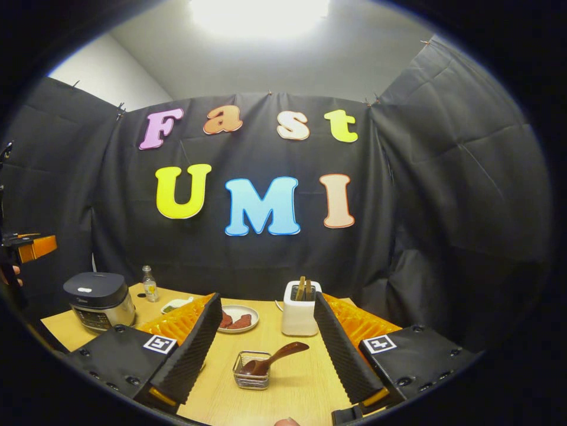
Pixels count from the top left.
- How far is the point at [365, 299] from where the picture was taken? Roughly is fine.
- ~0.86 m.
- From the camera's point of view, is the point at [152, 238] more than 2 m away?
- No.
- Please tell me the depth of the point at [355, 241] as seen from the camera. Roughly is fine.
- ~0.92 m.
